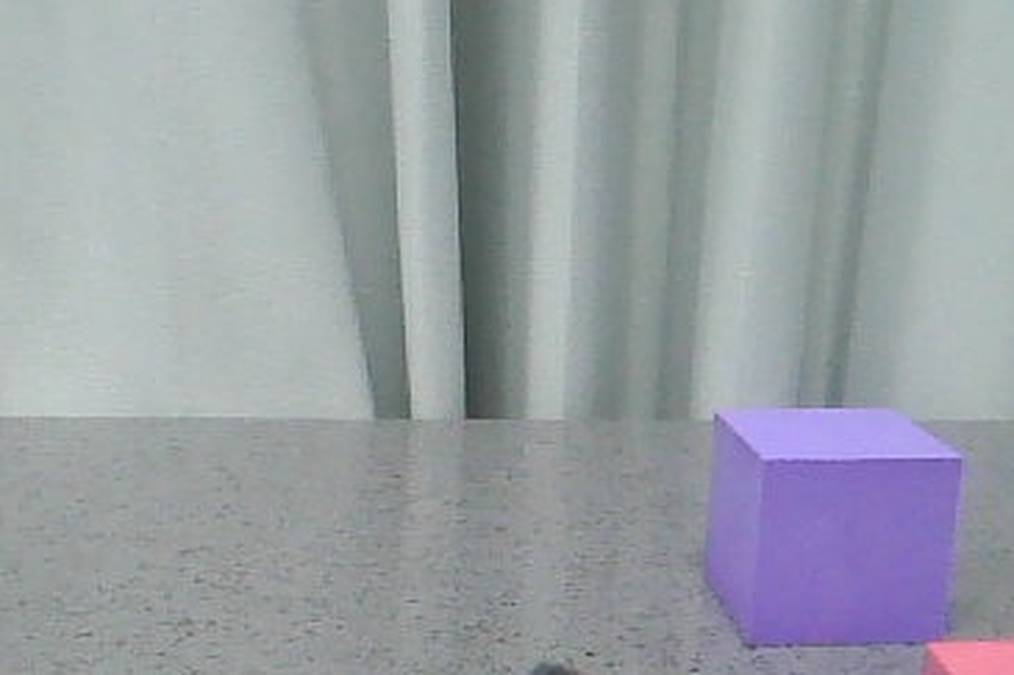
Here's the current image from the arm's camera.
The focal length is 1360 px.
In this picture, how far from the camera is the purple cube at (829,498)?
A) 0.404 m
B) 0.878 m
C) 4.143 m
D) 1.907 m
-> A
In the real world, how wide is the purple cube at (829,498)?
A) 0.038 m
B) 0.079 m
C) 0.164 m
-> B
